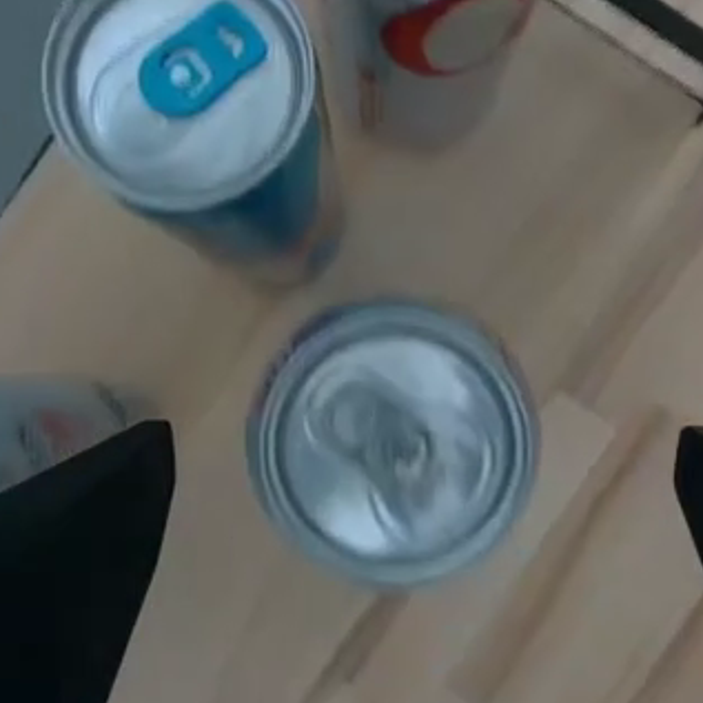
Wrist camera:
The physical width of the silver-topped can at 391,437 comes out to 0.057 metres.
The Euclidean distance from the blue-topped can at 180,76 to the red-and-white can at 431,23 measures 0.065 metres.
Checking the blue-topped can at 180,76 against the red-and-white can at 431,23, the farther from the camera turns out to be the red-and-white can.
